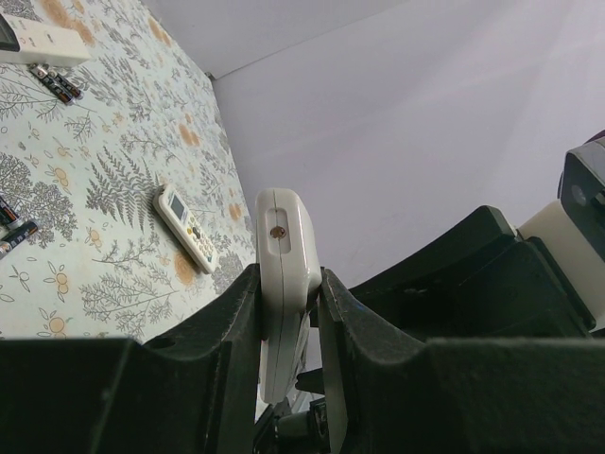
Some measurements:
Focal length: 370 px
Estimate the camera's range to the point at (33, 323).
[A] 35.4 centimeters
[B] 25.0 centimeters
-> [B] 25.0 centimeters
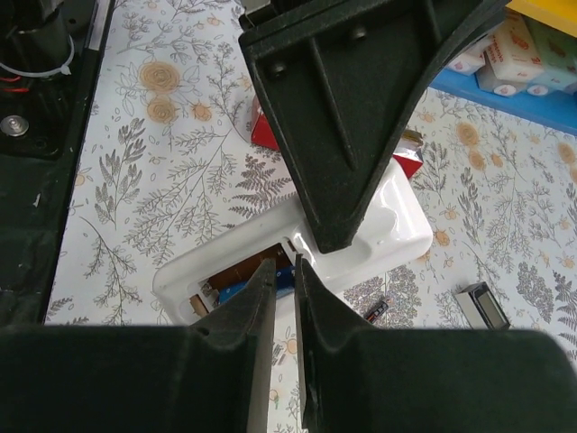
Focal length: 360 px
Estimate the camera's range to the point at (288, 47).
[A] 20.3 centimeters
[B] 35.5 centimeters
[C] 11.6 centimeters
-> [C] 11.6 centimeters
